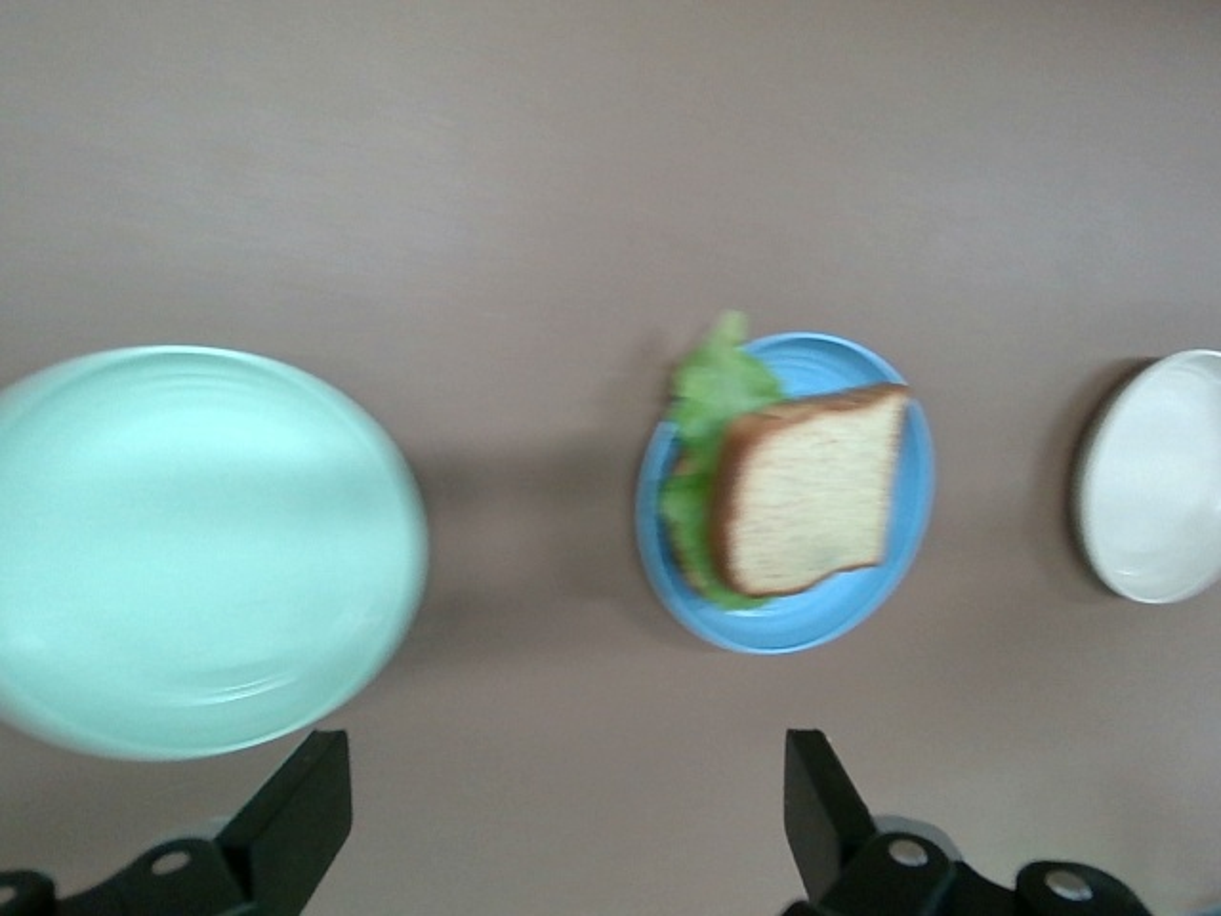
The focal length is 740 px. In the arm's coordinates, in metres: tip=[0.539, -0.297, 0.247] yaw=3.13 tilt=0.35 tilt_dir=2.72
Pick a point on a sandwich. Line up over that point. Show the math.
Sandwich: pixel (809, 487)
Where the gripper would land: (445, 484)
Gap right in the image ≈ 0.191 m
Gap up in the image ≈ -0.009 m
Image right, in the arm's axes = (cos(yaw), sin(yaw)) = (cos(3.13), sin(3.13)) = (-1.000, 0.012)
Image up, in the arm's axes = (-sin(yaw), cos(yaw)) = (-0.012, -1.000)
Move = gap right × image right + gap up × image up = 0.191 × (-1.000, 0.012) + (-0.009) × (-0.012, -1.000) = (-0.191, 0.011) m
New position = tip + move = (0.539, -0.297) + (-0.191, 0.011) = (0.348, -0.286) m
Distance to move = √((-0.191)² + 0.011²) = 0.191 m
Lined up to begin with (within 0.02 m)? 0.191 ≥ 0.02, so no
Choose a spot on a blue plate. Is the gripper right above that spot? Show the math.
Blue plate: pixel (781, 628)
Where the gripper would land: (445, 484)
Gap right in the image ≈ 0.203 m
Gap up in the image ≈ -0.115 m
Image right, in the arm's axes = (cos(yaw), sin(yaw)) = (cos(3.13), sin(3.13)) = (-1.000, 0.012)
Image up, in the arm's axes = (-sin(yaw), cos(yaw)) = (-0.012, -1.000)
Move = gap right × image right + gap up × image up = 0.203 × (-1.000, 0.012) + (-0.115) × (-0.012, -1.000) = (-0.202, 0.117) m
New position = tip + move = (0.539, -0.297) + (-0.202, 0.117) = (0.337, -0.180) m
Distance to move = √((-0.202)² + 0.117²) = 0.233 m
Lined up (within 0.02 m)? 0.233 ≥ 0.02, so no
